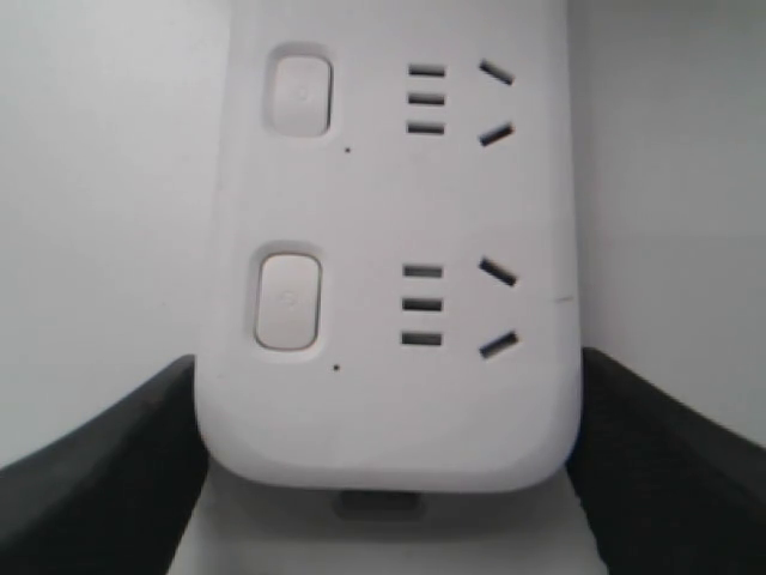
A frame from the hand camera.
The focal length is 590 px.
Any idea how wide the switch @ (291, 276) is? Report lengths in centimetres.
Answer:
1 centimetre
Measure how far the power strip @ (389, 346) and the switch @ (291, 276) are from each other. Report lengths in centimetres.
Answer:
2 centimetres
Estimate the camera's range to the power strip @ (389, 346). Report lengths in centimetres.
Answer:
10 centimetres
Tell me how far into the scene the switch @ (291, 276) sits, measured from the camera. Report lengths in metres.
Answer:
0.10 metres
